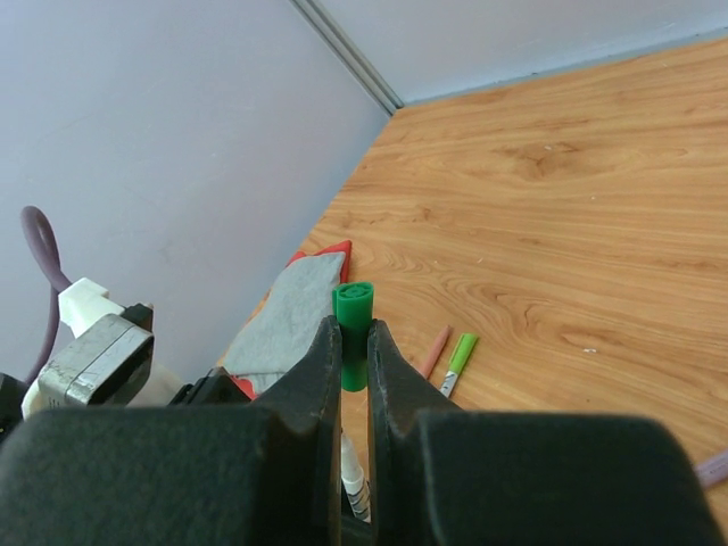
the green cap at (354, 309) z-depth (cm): 13
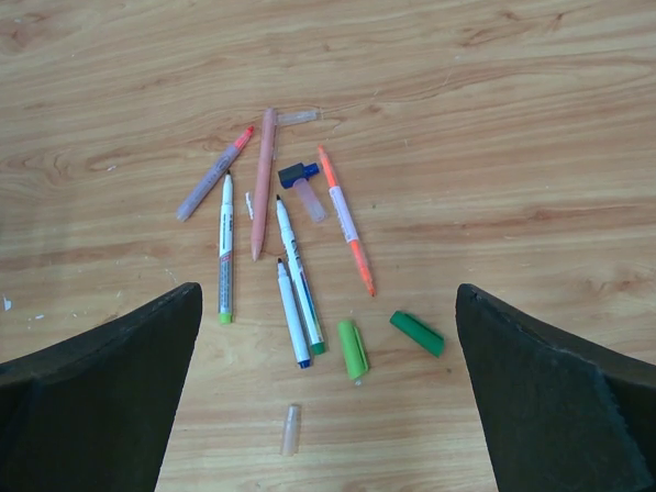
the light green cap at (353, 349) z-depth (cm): 31
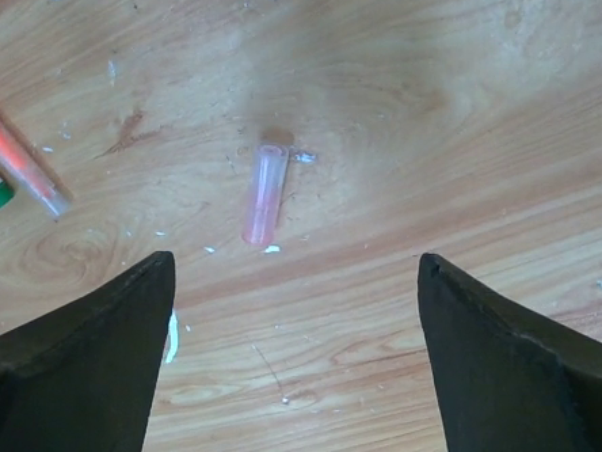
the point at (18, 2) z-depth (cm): 18
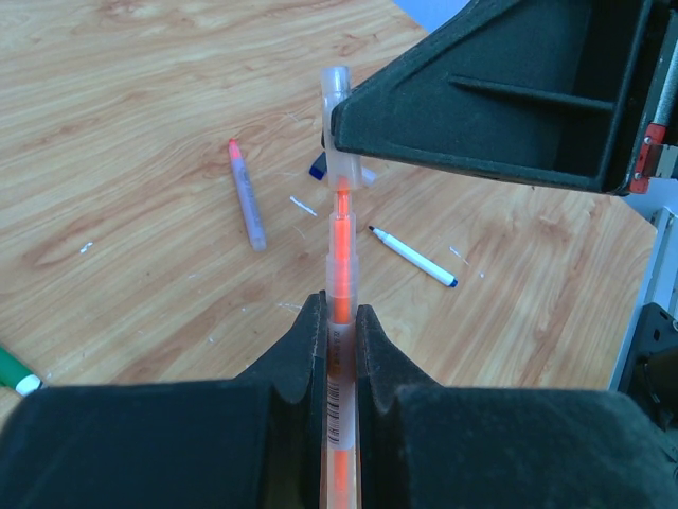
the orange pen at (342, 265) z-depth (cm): 12
